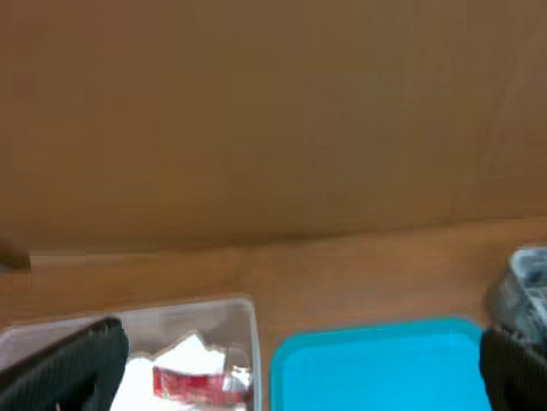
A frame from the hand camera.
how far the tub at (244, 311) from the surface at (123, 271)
28.5 centimetres.

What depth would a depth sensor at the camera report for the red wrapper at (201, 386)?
46.8 centimetres.

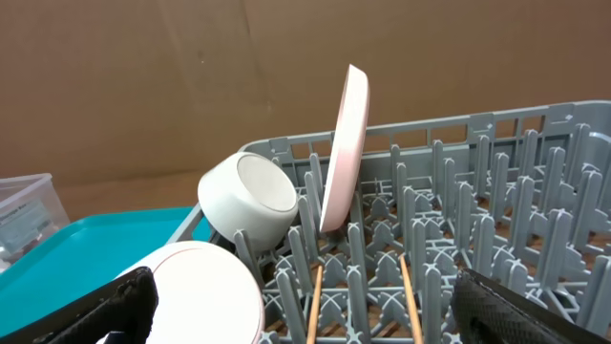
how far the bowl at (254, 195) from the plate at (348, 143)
11.3 centimetres.

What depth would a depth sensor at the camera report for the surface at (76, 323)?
6.4 centimetres.

